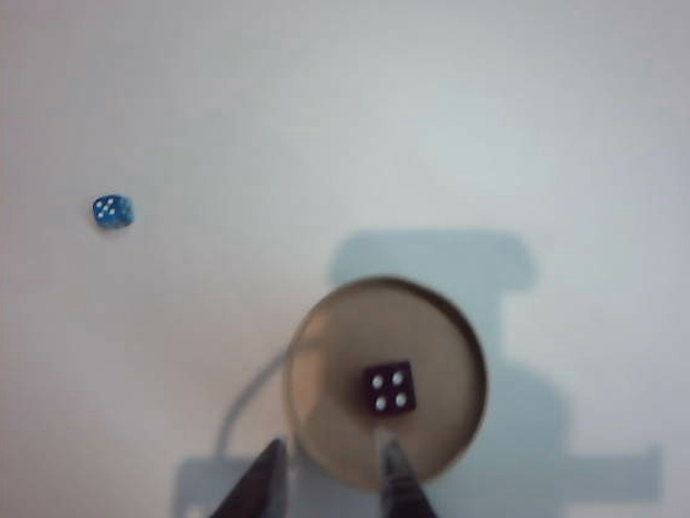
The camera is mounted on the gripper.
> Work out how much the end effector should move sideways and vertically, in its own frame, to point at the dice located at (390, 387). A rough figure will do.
right 1 centimetre and down 3 centimetres
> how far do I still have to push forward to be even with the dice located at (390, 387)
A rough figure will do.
approx. 4 centimetres
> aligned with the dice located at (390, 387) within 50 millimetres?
yes
